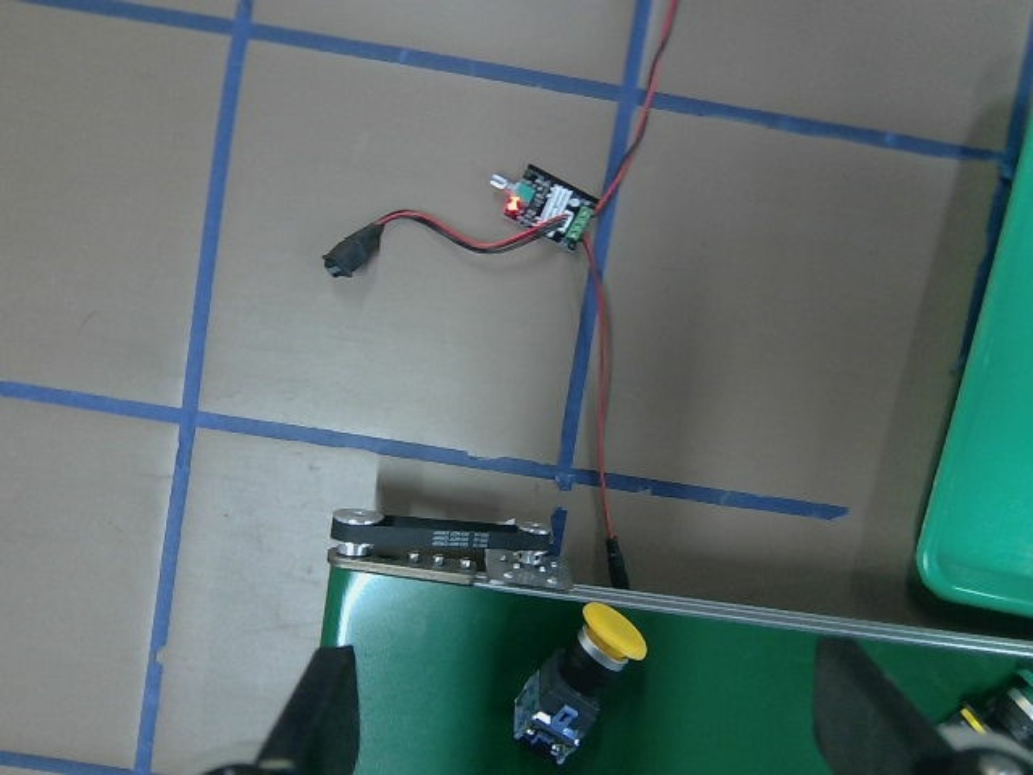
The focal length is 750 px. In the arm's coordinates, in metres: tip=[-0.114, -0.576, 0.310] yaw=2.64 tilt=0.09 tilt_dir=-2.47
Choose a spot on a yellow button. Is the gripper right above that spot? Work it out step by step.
Yellow button: at (610, 630)
Where the gripper would land: (527, 467)
Offset right in the image: about 0.037 m
Offset up in the image: about -0.072 m
Image right, in the arm's axes = (cos(yaw), sin(yaw)) = (cos(2.64), sin(2.64)) = (-0.877, 0.481)
Image up, in the arm's axes = (-sin(yaw), cos(yaw)) = (-0.481, -0.877)
Move = offset right * image right + offset up * image up = 0.037 * (-0.877, 0.481) + (-0.072) * (-0.481, -0.877) = (0.002, 0.081) m
Goal = tip + move = (-0.114, -0.576) + (0.002, 0.081) = (-0.112, -0.495) m
Length of the move = sqrt(0.002^2 + 0.081^2) = 0.081 m
Lined up (within 0.02 m)? 0.081 >= 0.02, so no
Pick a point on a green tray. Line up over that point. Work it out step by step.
Green tray: at (977, 533)
Where the gripper would land: (527, 467)
Offset right in the image: about 0.287 m
Offset up in the image: about -0.050 m
Image right, in the arm's axes = (cos(yaw), sin(yaw)) = (cos(2.64), sin(2.64)) = (-0.877, 0.481)
Image up, in the arm's axes = (-sin(yaw), cos(yaw)) = (-0.481, -0.877)
Move = offset right * image right + offset up * image up = 0.287 * (-0.877, 0.481) + (-0.050) * (-0.481, -0.877) = (-0.228, 0.182) m
Goal = tip + move = (-0.114, -0.576) + (-0.228, 0.182) = (-0.342, -0.394) m
Length of the move = sqrt((-0.228)^2 + 0.182^2) = 0.292 m
Lined up before moving (within 0.02 m)? 0.292 >= 0.02, so no
